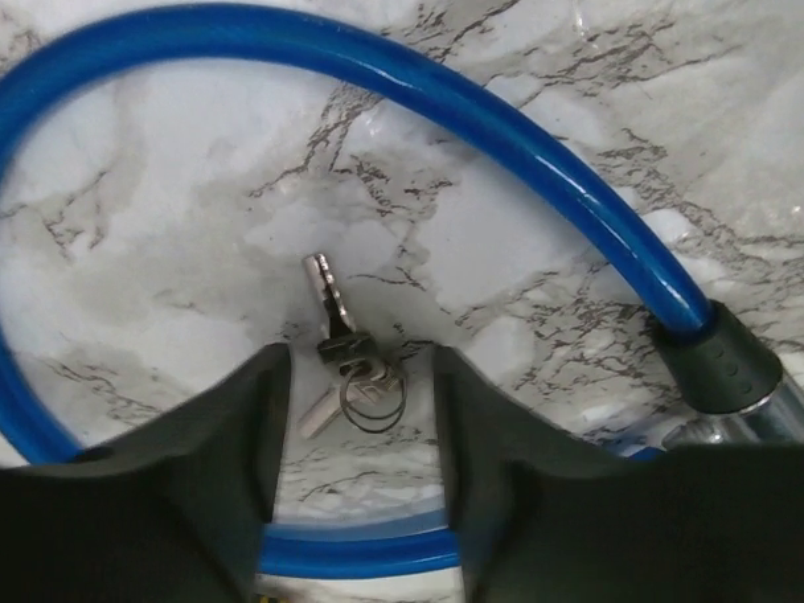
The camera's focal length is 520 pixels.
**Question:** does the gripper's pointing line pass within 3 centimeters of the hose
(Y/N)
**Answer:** N

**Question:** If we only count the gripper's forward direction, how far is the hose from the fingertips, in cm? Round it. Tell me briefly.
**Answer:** Approximately 4 centimeters.

